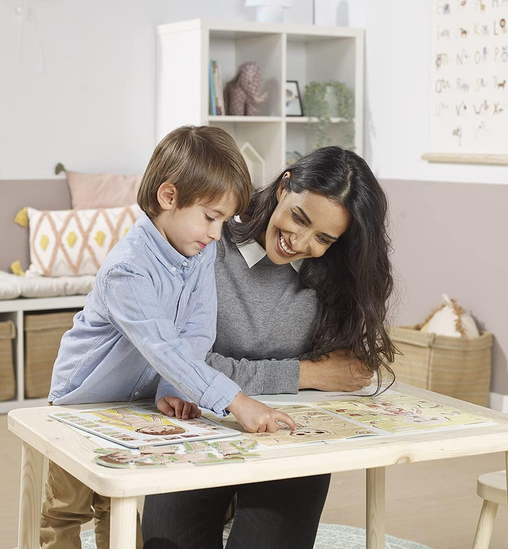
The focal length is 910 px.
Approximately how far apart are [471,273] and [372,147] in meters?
0.92

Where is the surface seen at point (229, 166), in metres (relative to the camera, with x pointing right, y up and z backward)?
(-0.04, 0.18, -1.51)

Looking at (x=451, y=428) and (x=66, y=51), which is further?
(x=66, y=51)

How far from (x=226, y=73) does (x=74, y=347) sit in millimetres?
3108

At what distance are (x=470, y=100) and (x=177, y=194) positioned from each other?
250 cm

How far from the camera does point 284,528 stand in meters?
1.54

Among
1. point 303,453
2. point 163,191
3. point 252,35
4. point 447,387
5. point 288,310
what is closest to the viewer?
point 303,453

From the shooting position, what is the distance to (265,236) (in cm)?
191

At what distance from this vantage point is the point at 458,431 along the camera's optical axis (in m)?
1.41

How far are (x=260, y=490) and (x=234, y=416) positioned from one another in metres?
0.16

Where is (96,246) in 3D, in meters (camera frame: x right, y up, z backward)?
(-0.69, 0.12, -3.97)

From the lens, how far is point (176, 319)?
1.56 m

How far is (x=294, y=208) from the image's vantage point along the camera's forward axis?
1.80 metres

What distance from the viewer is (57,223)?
4008 mm

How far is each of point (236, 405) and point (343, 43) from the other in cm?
336

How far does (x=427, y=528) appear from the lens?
254 centimetres

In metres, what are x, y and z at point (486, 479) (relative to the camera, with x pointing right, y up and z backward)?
(0.49, -0.43, -1.91)

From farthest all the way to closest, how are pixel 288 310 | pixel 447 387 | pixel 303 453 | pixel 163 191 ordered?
pixel 447 387 > pixel 288 310 > pixel 163 191 > pixel 303 453

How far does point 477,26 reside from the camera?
12.1ft

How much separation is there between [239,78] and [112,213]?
91cm

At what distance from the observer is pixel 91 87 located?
4281 mm

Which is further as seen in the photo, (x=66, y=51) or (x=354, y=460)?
(x=66, y=51)
